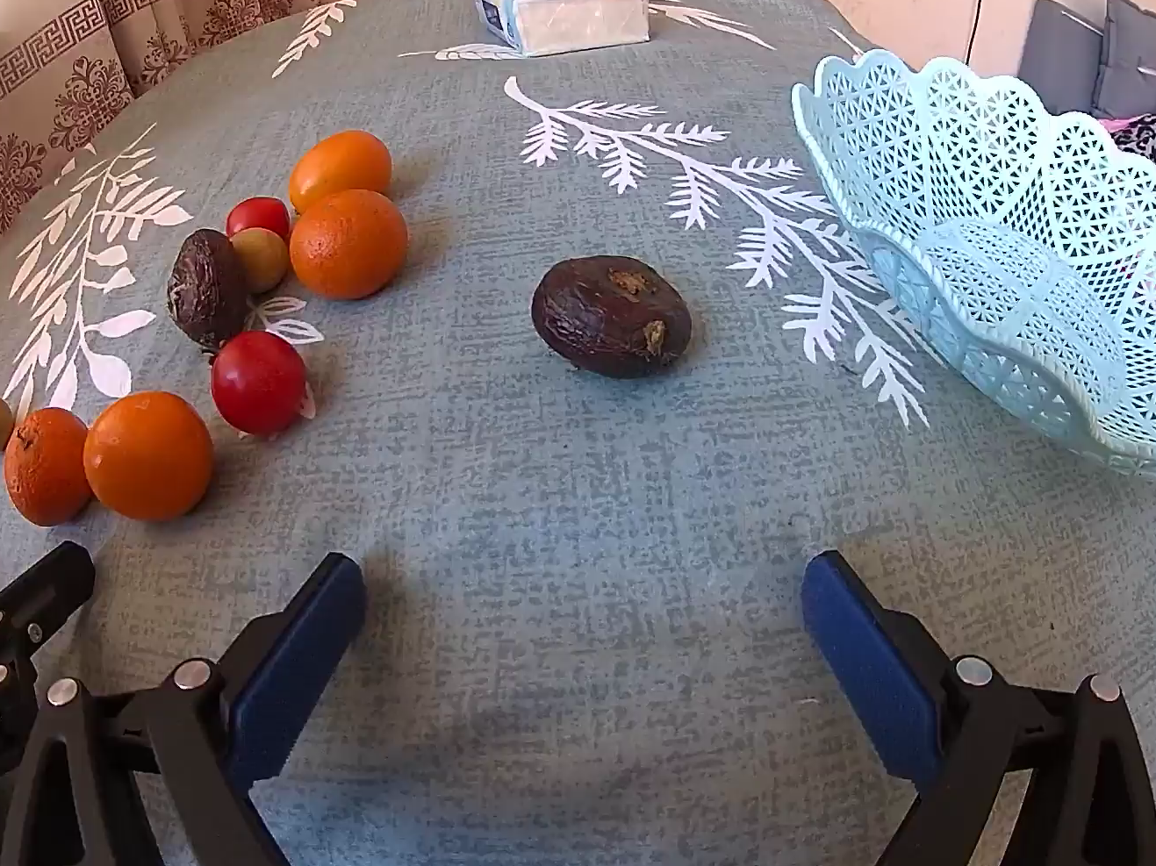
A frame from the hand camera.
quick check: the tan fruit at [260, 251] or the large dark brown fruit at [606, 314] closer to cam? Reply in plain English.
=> It looks like the large dark brown fruit is nearer.
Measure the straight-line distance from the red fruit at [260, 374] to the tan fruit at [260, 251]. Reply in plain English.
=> 2.6 inches or so.
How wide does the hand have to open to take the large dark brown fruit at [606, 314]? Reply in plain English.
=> 1.5 inches wide.
